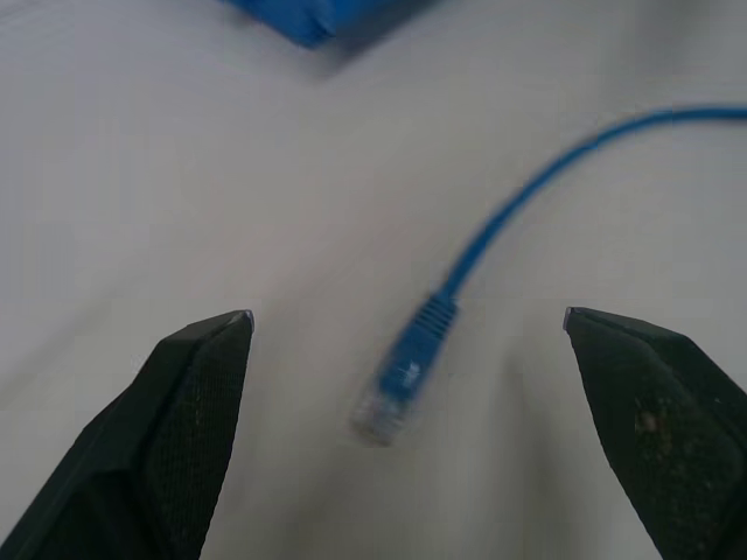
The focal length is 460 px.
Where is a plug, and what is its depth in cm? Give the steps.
Location: (379, 414)
Edges: (368, 439), (443, 295)
Size in the image = √((443 - 368)² + (439 - 295)²) = 162 px
Real size ≈ 4.6 cm
Distance from the camera = focal length × real size / size in the image = 460 × 4.6 / 162 = 13.1 cm
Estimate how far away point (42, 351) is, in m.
0.128
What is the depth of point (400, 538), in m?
0.107
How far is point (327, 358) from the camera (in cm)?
12.6
